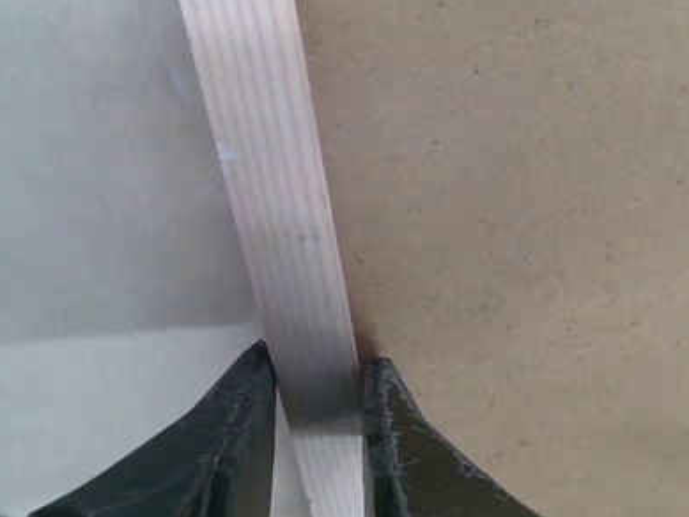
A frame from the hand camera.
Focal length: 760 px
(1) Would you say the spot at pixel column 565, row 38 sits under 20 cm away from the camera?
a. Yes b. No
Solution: a. Yes
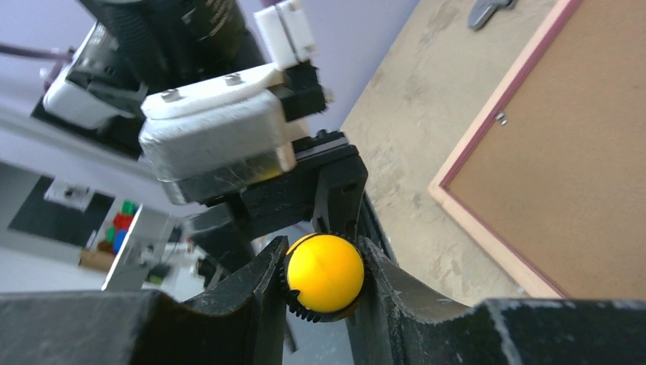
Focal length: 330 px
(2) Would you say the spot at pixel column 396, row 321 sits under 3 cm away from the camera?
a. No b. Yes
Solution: a. No
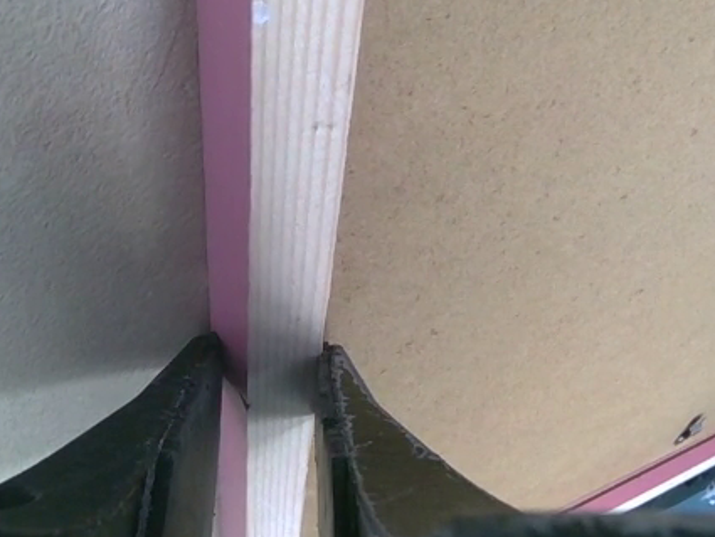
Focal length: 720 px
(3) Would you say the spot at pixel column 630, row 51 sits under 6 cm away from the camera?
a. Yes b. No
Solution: b. No
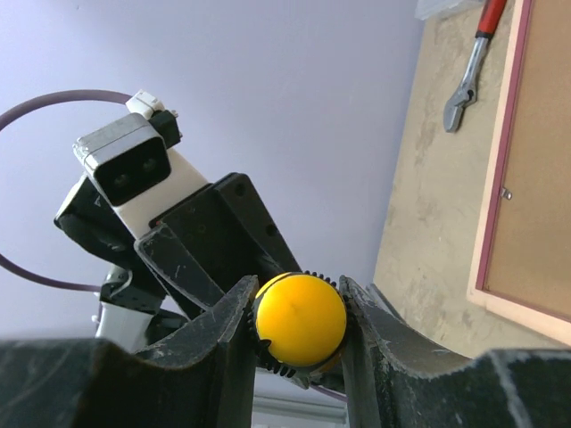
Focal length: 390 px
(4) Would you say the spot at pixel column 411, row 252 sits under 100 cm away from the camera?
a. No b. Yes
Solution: b. Yes
